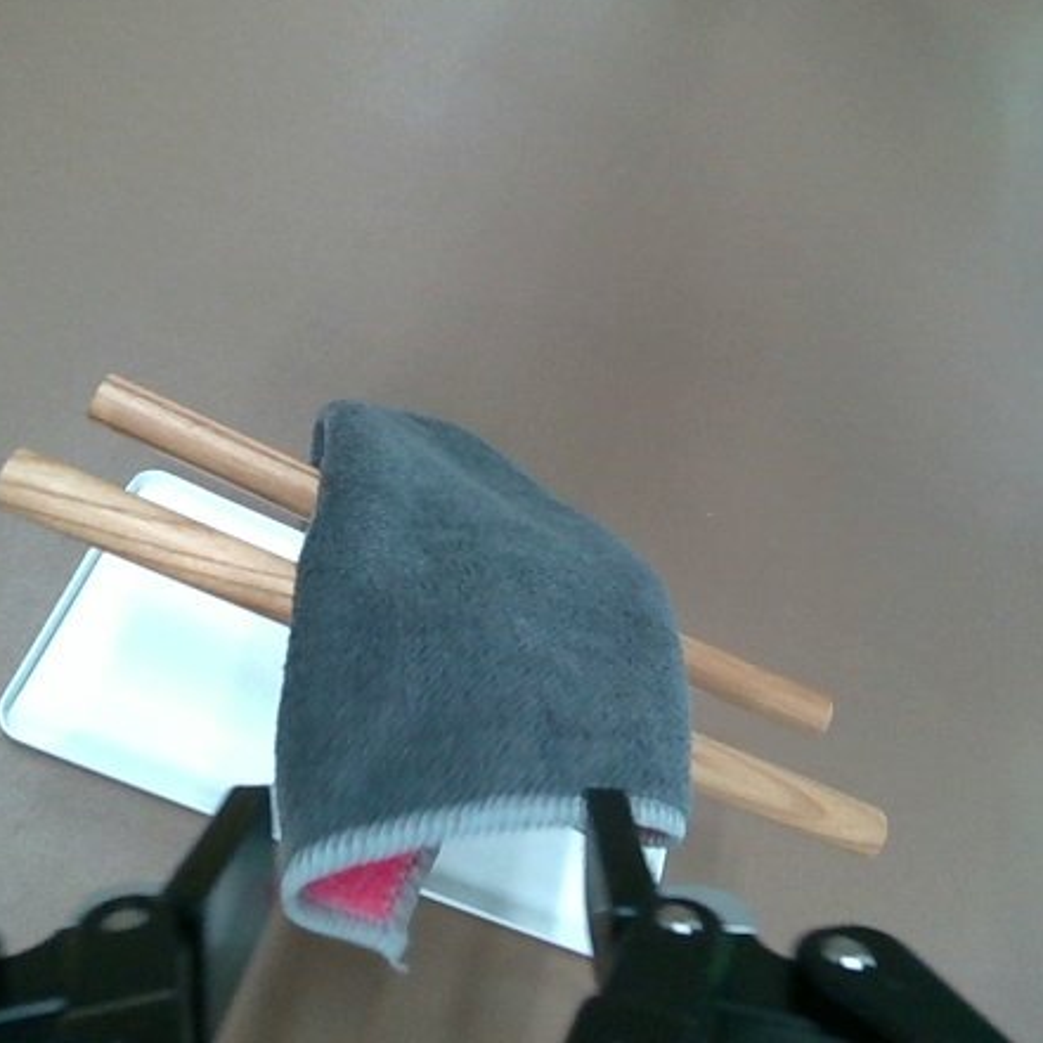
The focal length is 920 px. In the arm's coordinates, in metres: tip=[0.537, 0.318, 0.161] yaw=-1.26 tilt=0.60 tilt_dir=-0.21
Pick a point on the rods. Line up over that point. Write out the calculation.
Rods: at (176, 533)
Where the gripper would land: (422, 834)
Gap right in the picture ≈ -0.051 m
Gap up in the picture ≈ 0.068 m
Picture right, in the arm's axes = (cos(yaw), sin(yaw)) = (cos(-1.26), sin(-1.26)) = (0.306, -0.952)
Picture up, in the arm's axes = (-sin(yaw), cos(yaw)) = (0.952, 0.306)
Move = gap right · picture right + gap up · picture up = -0.051 · (0.306, -0.952) + 0.068 · (0.952, 0.306) = (0.049, 0.069) m
Target = tip + move = (0.537, 0.318) + (0.049, 0.069) = (0.586, 0.387) m
Distance to move = √(0.049² + 0.069²) = 0.085 m
Lined up before the move (within 0.02 m)? 0.085 ≥ 0.02, so no
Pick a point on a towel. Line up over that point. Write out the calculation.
Towel: at (481, 644)
Where the gripper would land: (422, 834)
Gap right in the picture ≈ 0.014 m
Gap up in the picture ≈ 0.038 m
Picture right, in the arm's axes = (cos(yaw), sin(yaw)) = (cos(-1.26), sin(-1.26)) = (0.306, -0.952)
Picture up, in the arm's axes = (-sin(yaw), cos(yaw)) = (0.952, 0.306)
Move = gap right · picture right + gap up · picture up = 0.014 · (0.306, -0.952) + 0.038 · (0.952, 0.306) = (0.040, -0.002) m
Target = tip + move = (0.537, 0.318) + (0.040, -0.002) = (0.577, 0.316) m
Distance to move = √(0.040² + (-0.002)²) = 0.040 m
Lined up before the move (within 0.02 m)? 0.040 ≥ 0.02, so no
